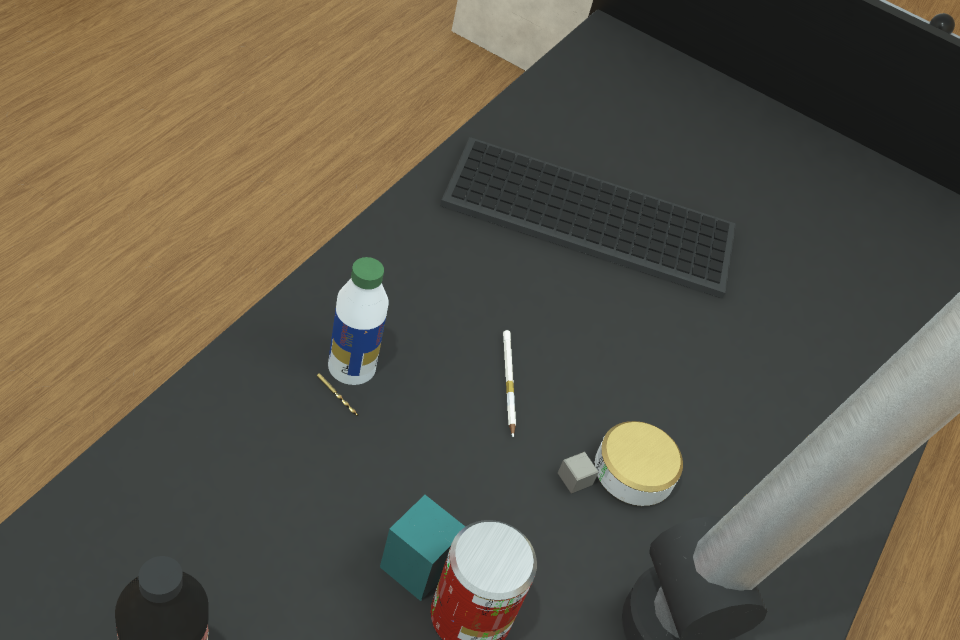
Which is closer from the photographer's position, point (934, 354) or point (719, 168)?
point (934, 354)

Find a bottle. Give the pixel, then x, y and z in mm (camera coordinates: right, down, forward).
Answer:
(359, 324), at (-117, 4, 1075)

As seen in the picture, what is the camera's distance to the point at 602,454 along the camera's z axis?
3.639 feet

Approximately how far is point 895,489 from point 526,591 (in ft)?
1.621

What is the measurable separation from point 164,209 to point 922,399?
6.701 ft

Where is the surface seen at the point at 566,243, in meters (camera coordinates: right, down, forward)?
(0.104, -0.092, 1.335)

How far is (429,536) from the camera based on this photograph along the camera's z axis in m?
0.968

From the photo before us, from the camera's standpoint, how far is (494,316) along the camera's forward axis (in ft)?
4.088

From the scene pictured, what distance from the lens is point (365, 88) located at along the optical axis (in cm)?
292.6

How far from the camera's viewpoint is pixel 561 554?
1061mm

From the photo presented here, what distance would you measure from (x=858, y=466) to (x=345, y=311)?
1.630 ft

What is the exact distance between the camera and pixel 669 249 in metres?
1.350

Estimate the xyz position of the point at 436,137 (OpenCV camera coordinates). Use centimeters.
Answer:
(-11.2, -46.9, 285.0)

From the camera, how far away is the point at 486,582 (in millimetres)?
903

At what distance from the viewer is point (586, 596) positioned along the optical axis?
3.401ft

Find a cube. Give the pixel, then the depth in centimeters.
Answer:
[578, 472], 109.5 centimeters

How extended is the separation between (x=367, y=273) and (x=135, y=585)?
36.6 centimetres

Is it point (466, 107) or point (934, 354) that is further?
point (466, 107)
